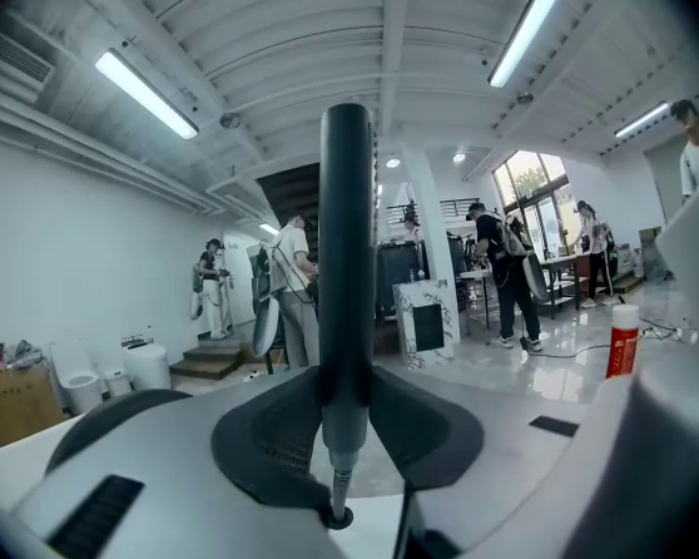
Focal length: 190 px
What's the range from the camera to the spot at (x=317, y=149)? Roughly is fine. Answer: From the lens, the spot at (x=317, y=149) is about 3.25 meters away.
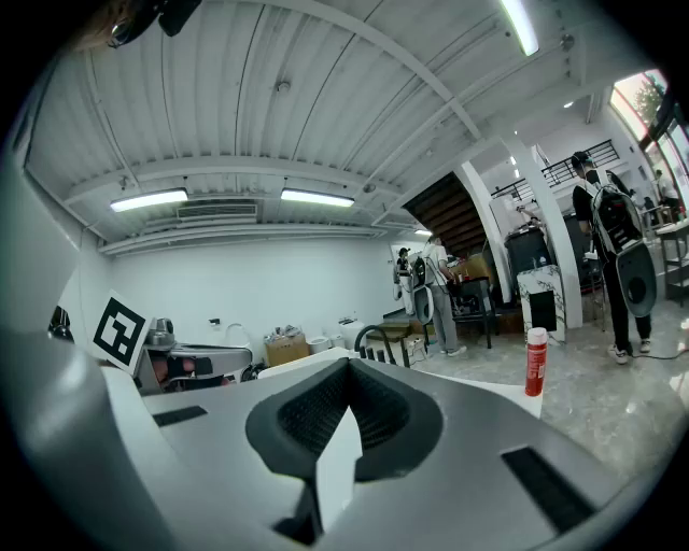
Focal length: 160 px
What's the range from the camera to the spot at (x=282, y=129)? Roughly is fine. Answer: From the lens, the spot at (x=282, y=129) is about 2.04 meters away.
